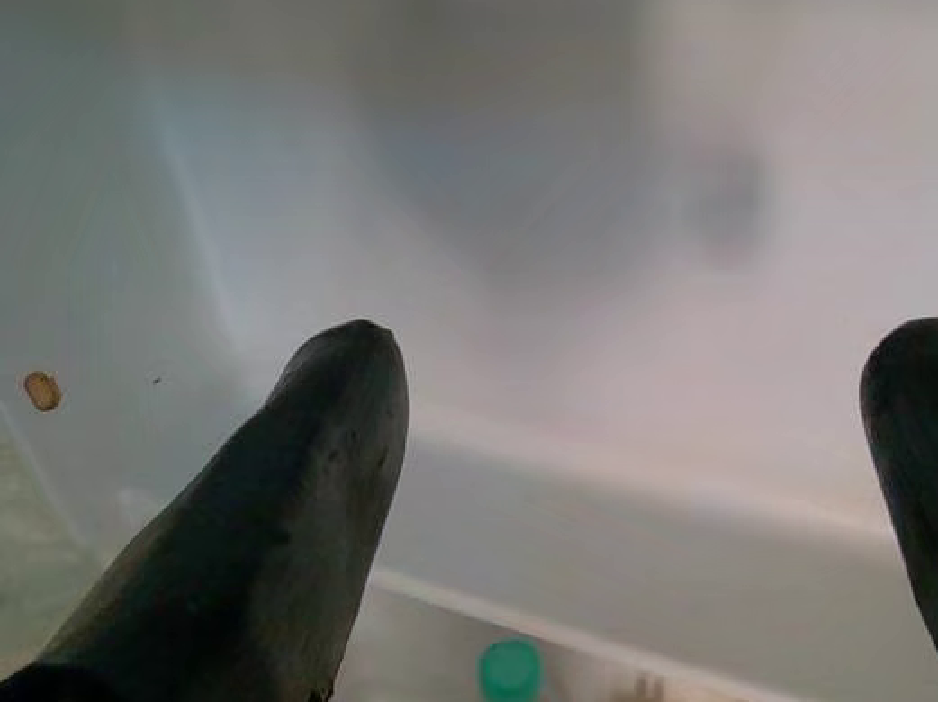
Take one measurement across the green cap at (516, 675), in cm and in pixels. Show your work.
True size ~ 2.7 cm
Edge pixels: (479, 675), (541, 675)
Size in the image = 541 - 479 = 62 px
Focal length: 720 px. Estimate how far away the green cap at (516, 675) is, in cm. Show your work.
Depth = focal length * true size / size in the image = 720 * 2.7 / 62 = 31.4 cm
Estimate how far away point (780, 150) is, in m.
0.166
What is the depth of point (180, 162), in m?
0.227
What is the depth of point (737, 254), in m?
0.183
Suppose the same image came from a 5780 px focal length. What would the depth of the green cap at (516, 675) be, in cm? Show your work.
Depth = focal length * true size / size in the image = 5780 * 2.7 / 62 = 251.7 cm
